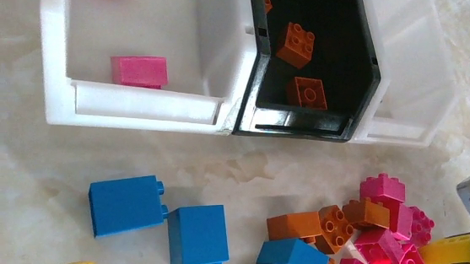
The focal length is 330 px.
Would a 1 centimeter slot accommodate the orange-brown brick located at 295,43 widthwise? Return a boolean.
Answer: false
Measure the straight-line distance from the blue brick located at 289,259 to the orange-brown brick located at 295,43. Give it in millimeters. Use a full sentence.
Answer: The direct distance between the blue brick located at 289,259 and the orange-brown brick located at 295,43 works out to 202 millimeters.
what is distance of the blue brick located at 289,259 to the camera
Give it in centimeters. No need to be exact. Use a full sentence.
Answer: The blue brick located at 289,259 lies at roughly 23 centimeters from the camera.
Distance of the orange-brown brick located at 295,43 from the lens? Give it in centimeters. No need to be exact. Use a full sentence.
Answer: The orange-brown brick located at 295,43 sits 32 centimeters from the camera.
